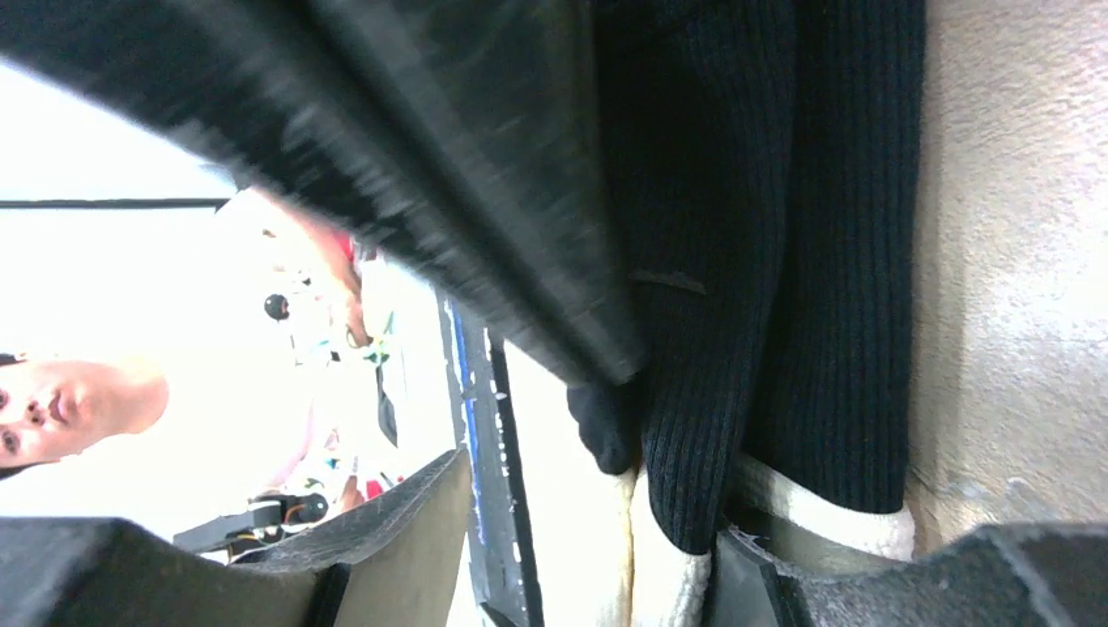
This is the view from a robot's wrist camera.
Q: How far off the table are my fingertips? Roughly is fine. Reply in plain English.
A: To bring its tips level with the table, the hand must descend 3 cm.
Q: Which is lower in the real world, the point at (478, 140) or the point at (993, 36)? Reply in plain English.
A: Of the point at (478, 140) and the point at (993, 36), the point at (993, 36) is lower.
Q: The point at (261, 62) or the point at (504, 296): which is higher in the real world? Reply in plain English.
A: Of the point at (261, 62) and the point at (504, 296), the point at (261, 62) is higher.
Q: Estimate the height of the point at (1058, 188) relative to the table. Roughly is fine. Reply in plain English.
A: The point at (1058, 188) is 0 cm above the table.
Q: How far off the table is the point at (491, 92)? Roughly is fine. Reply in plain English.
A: Measured up from the table, the point at (491, 92) is at 7 cm.
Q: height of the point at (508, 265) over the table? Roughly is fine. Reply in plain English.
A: Measured up from the table, the point at (508, 265) is at 6 cm.
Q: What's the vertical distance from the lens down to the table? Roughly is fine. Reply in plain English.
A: The lens's height over the table is 8 cm.
